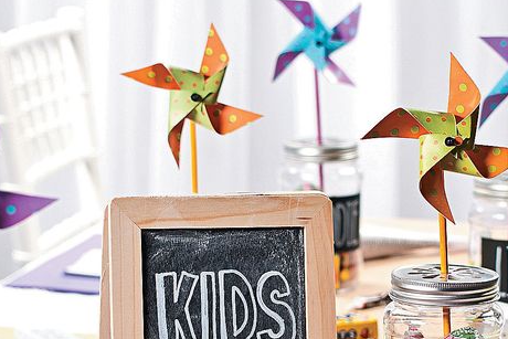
### depth of the orange pinwheel at (x=450, y=139)
1) 4734 millimetres 2) 2962 millimetres 3) 1853 millimetres 4) 1159 millimetres
4)

### What's the depth to the spot at pixel (x=410, y=296)?
1) 2878 millimetres 2) 1143 millimetres 3) 1813 millimetres 4) 4566 millimetres
2)

### What depth would a depth sensor at the camera report for the spot at pixel (x=235, y=223)?
1) 582 millimetres 2) 1173 millimetres 3) 289 millimetres
2)

### If I'm looking through this camera, how far away is the spot at pixel (x=207, y=258)?
1) 201 millimetres 2) 1171 millimetres 3) 362 millimetres 4) 651 millimetres
2)

### Between the spot at pixel (x=235, y=223) and the orange pinwheel at (x=450, y=139), how far is it?
1) 206 millimetres 2) 139 millimetres
2)

### Need depth of the spot at pixel (x=289, y=220) from the camera.
1) 1176 millimetres 2) 1669 millimetres
1)

